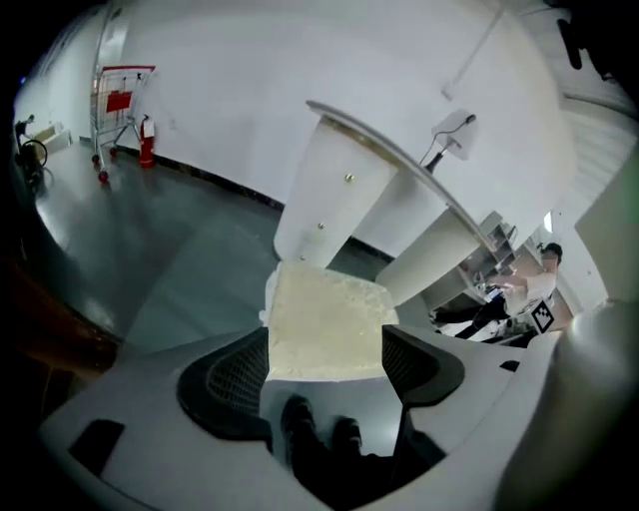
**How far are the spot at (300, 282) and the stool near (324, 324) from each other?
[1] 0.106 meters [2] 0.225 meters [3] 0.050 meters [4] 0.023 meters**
1

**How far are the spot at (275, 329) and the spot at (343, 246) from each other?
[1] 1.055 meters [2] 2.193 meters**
1

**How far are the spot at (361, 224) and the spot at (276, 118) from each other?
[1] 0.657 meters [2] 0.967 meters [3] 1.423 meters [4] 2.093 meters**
2

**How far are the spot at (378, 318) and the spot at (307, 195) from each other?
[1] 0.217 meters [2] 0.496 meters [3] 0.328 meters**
2

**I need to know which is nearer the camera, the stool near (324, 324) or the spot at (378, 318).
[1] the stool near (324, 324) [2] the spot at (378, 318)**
1

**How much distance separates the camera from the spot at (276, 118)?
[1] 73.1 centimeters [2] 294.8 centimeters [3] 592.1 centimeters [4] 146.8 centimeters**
1

